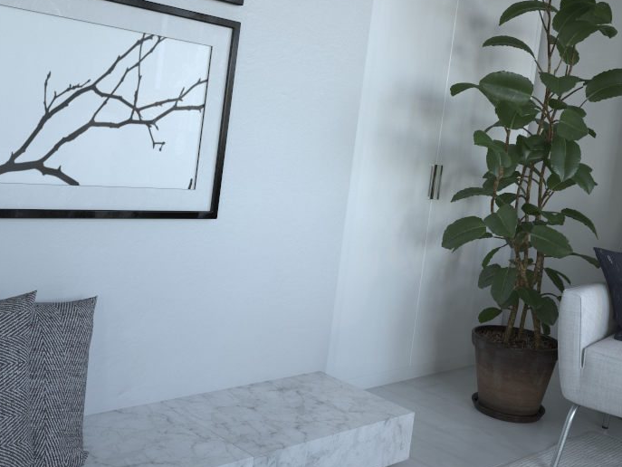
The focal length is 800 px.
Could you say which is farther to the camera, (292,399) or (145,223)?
(292,399)

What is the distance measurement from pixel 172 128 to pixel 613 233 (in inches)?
74.1

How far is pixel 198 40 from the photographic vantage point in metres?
2.00

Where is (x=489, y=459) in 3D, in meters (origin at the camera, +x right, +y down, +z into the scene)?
(0.53, 0.67, 2.42)

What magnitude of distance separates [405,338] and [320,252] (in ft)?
2.33

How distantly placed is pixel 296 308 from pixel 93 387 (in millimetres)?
655

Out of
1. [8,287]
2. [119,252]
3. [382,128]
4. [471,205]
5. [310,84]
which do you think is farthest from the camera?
[471,205]

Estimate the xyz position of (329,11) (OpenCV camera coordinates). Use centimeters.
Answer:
(5, -65, 230)

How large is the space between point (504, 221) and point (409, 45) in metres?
0.73

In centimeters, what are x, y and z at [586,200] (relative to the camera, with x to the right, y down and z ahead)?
(110, -13, 316)

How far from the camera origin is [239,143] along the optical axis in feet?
7.14

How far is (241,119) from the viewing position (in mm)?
2165

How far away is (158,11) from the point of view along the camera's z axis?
1908 mm

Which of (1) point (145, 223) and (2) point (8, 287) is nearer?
(2) point (8, 287)

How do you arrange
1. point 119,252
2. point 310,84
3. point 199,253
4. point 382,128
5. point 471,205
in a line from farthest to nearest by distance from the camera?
point 471,205, point 382,128, point 310,84, point 199,253, point 119,252

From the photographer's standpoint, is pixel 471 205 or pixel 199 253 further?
pixel 471 205

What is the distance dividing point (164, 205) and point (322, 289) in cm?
67

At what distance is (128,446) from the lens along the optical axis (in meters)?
1.88

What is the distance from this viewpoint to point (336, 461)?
6.88 ft

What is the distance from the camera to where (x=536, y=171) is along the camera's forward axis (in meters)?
2.81

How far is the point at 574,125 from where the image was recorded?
2386 millimetres

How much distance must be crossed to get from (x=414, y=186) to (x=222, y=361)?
1.00 meters

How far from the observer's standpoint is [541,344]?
283 centimetres
